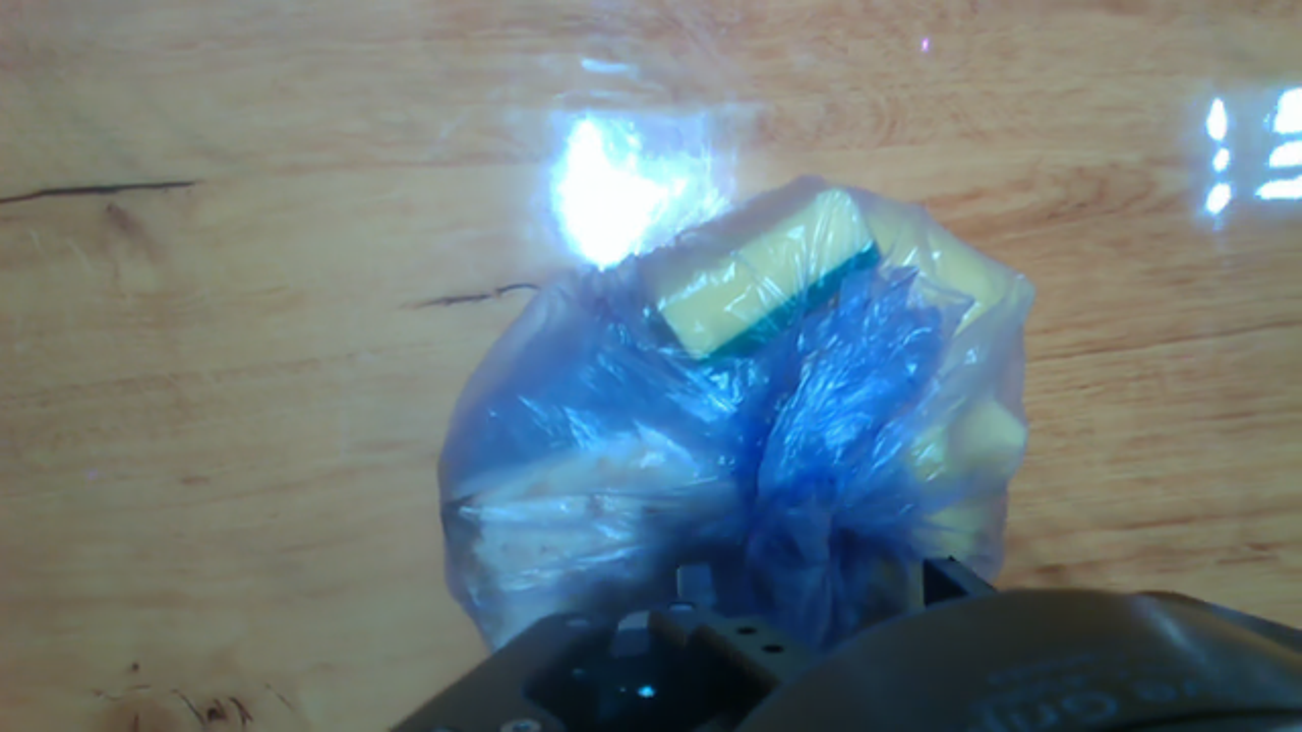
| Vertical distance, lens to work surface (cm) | 40 |
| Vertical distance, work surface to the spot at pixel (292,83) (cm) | 0 |
